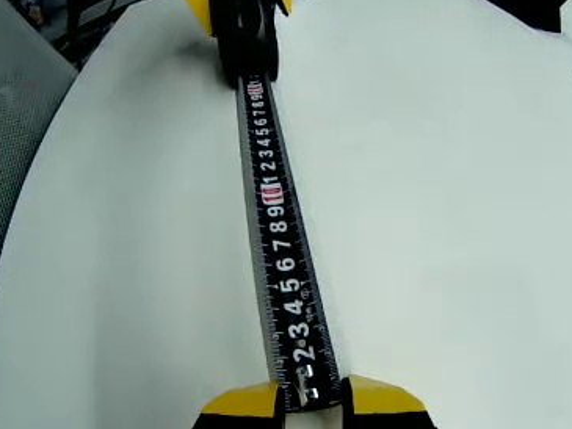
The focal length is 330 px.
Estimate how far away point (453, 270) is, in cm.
14.8
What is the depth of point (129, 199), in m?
0.186
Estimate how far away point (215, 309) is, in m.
0.146
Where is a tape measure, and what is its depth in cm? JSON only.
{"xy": [296, 334], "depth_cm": 12.7}
